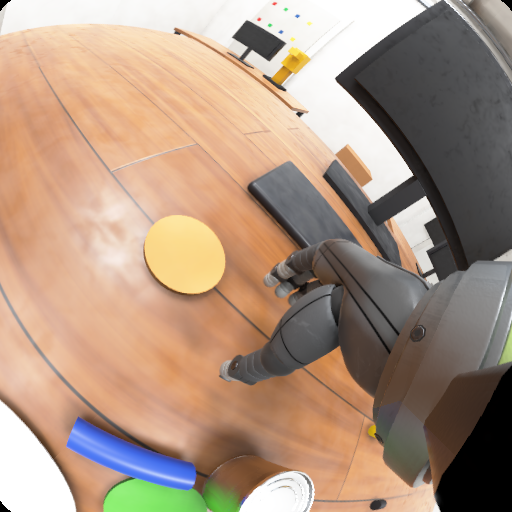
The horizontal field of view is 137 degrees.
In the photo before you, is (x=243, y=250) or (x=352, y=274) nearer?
(x=352, y=274)

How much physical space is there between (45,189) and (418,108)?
2.420ft

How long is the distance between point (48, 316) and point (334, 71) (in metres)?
3.215

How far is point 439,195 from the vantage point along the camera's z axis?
1.521ft

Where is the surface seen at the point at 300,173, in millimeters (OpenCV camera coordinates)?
(86, -160, 388)

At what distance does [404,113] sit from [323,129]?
2.504 meters

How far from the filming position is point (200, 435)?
115 mm

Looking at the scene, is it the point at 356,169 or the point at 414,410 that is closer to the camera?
the point at 414,410

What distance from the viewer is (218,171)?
264 millimetres

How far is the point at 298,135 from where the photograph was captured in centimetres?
60.7

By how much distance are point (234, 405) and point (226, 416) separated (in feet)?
0.039

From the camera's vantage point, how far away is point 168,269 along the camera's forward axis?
6.28 inches

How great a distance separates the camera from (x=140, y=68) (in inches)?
10.85

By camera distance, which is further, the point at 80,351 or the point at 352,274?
the point at 80,351

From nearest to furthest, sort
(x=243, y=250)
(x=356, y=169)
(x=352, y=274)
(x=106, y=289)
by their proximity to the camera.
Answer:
(x=352, y=274) < (x=106, y=289) < (x=243, y=250) < (x=356, y=169)

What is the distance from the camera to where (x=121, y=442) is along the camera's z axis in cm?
7.3

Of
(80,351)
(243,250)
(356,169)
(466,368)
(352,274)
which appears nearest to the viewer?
(466,368)

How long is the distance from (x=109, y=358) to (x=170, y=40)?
40.65 inches

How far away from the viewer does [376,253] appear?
21.30 inches

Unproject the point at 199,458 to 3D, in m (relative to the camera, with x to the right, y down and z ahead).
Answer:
(-0.042, 0.150, 0.103)

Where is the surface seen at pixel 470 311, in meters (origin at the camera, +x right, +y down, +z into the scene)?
(0.039, 0.010, 0.024)

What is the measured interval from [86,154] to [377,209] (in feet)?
2.340

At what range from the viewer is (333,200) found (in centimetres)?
49.2
